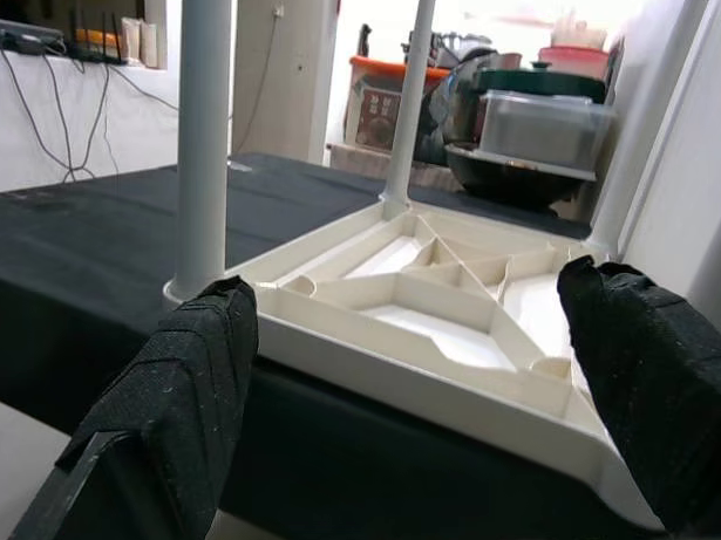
Prompt: between point (97, 309) and point (203, 11) which is further from camera
Response: It would be point (97, 309).

Prompt: between point (204, 127) and point (169, 507) which is further from camera
Response: It would be point (204, 127).

Prompt: between point (120, 378) and point (121, 258) which is further from camera
Response: It would be point (121, 258).

Prompt: Is distance camera to point (353, 404) smaller than 20 cm? True or false?
Response: false

Prompt: How far is point (121, 258) to point (204, 127) in centimetres?
Response: It comes to 23.0 cm.

Prompt: What's the spatial distance between point (203, 11) and point (97, 309) in centimetres?
Response: Around 23.2 cm, point to point.

